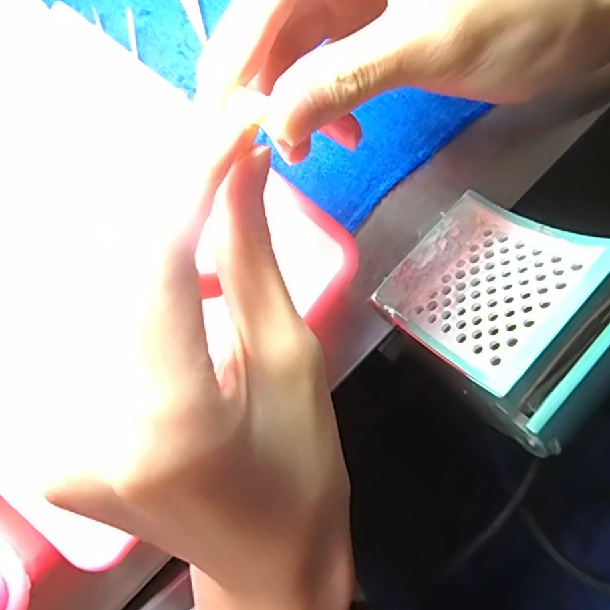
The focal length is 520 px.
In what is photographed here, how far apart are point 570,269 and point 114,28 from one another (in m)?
0.260

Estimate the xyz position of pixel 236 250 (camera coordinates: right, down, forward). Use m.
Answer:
(-0.019, -0.016, 0.145)

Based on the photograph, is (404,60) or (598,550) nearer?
(404,60)

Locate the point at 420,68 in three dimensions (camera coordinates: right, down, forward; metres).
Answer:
(0.035, -0.072, 0.149)

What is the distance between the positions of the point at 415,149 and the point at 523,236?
0.233 feet

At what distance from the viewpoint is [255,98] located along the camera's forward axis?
140 millimetres

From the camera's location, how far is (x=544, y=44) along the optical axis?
0.152 meters

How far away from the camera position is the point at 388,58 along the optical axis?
144 millimetres

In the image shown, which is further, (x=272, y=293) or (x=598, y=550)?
(x=598, y=550)

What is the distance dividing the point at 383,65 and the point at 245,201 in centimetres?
5.7

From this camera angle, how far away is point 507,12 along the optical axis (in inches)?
5.67

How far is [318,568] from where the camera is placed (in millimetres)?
166

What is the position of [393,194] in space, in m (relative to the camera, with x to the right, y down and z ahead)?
(0.046, -0.058, 0.260)

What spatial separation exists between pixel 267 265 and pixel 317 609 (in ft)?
0.353

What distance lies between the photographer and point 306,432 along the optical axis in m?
0.149

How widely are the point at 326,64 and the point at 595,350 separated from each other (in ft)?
0.470

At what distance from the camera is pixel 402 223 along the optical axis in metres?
0.258

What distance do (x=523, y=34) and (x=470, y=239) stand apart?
10.9cm

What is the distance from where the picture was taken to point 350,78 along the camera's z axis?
0.143 meters

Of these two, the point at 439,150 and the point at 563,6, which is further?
the point at 439,150

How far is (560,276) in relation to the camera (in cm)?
20.4
